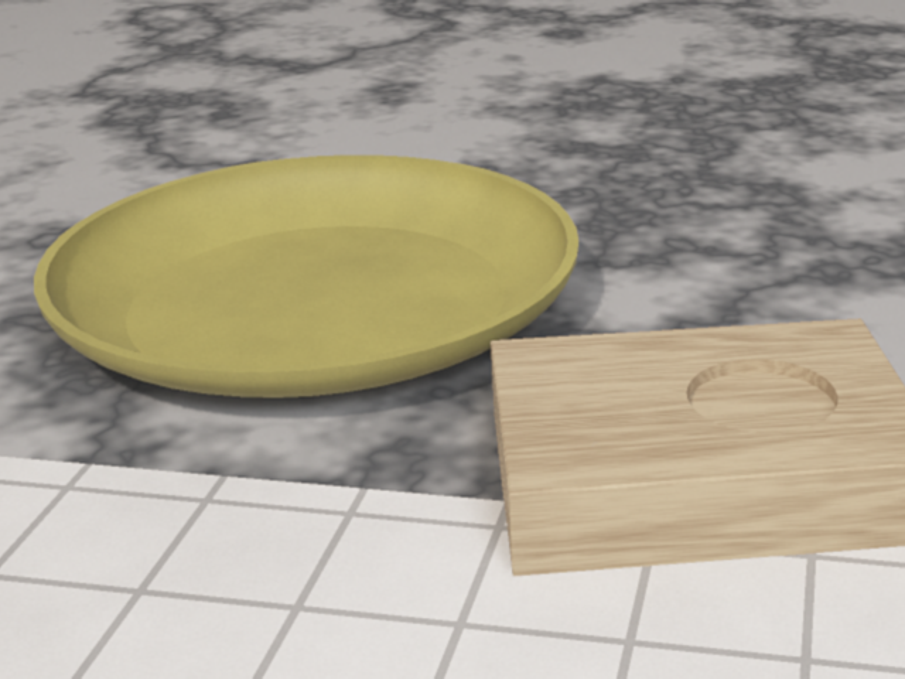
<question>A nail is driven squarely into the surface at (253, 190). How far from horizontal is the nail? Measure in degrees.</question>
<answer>Roughly 41°.</answer>
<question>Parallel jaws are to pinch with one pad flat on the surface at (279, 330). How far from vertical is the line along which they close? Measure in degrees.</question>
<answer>Roughly 0°.</answer>
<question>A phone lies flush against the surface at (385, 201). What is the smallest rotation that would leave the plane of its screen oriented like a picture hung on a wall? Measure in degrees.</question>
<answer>Roughly 58°.</answer>
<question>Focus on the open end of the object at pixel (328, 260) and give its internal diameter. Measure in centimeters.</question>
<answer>Roughly 15.6 cm.</answer>
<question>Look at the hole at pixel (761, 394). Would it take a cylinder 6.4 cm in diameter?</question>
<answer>No.</answer>
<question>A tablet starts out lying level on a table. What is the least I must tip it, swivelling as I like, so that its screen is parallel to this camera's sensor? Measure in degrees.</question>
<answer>Roughly 63°.</answer>
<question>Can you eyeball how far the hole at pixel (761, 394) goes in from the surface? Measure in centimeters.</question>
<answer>Roughly 0.4 cm.</answer>
